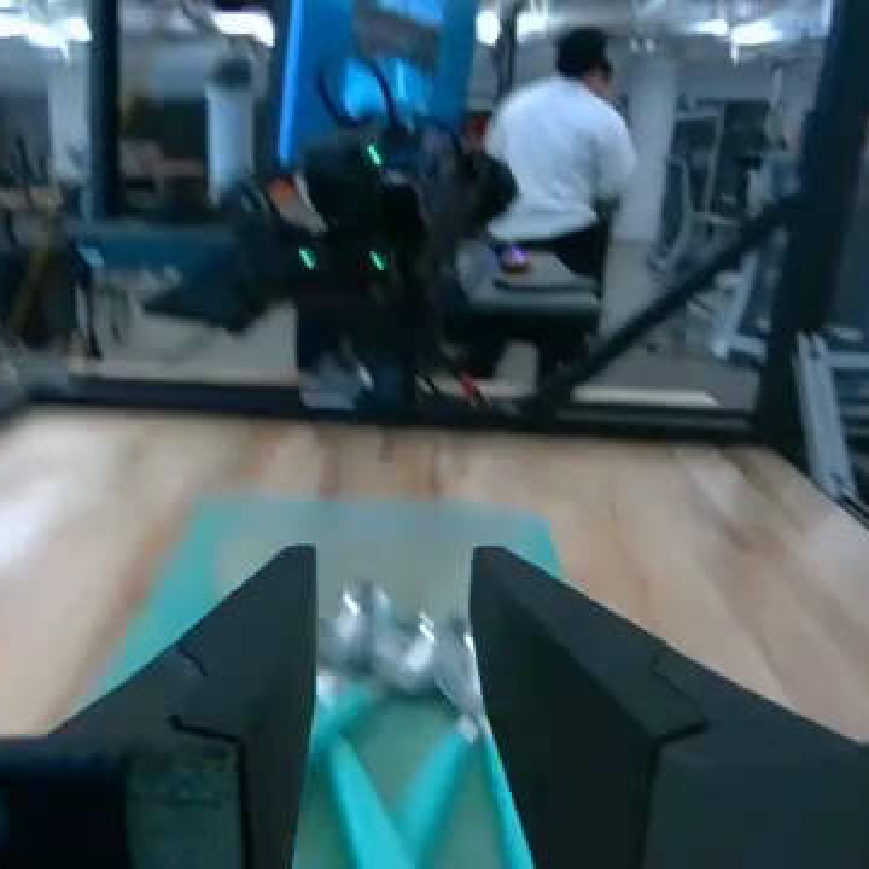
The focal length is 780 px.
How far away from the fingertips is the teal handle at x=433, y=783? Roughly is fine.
9 inches
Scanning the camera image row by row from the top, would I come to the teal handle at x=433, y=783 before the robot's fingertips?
no
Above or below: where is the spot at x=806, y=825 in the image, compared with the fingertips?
below
